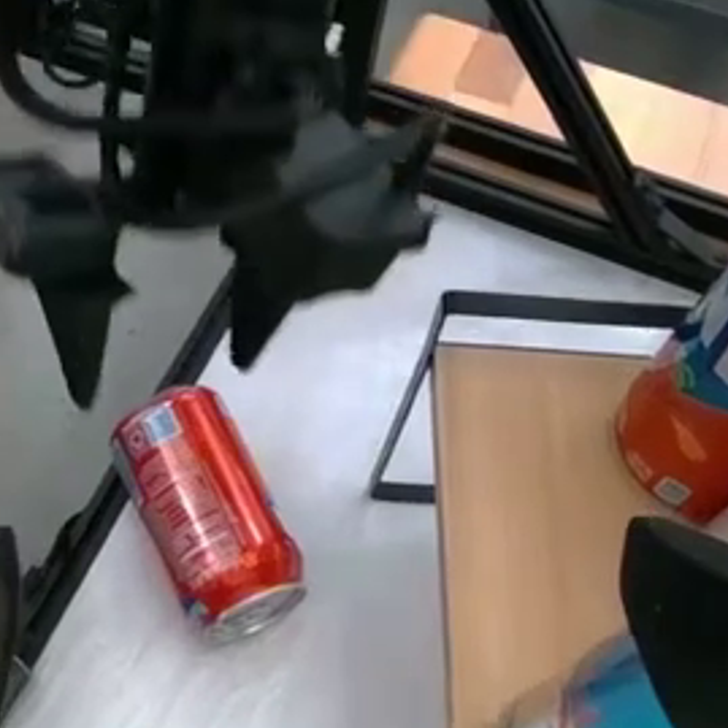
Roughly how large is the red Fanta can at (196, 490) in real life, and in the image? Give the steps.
True span ≈ 12.5 cm
Endpoints: (150, 401), (265, 624)
Apparent span = sqrt((265 - 150)^2 + (624 - 401)^2) = 251 px
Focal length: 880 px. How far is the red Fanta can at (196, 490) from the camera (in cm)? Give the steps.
Depth = focal length * true span / apparent span = 880 * 12.5 / 251 = 43.8 cm
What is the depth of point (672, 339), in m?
0.30
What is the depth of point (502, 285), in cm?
57.2
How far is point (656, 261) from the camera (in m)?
0.56
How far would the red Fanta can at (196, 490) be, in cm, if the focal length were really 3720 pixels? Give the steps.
Depth = focal length * true span / apparent span = 3720 * 12.5 / 251 = 185.3 cm
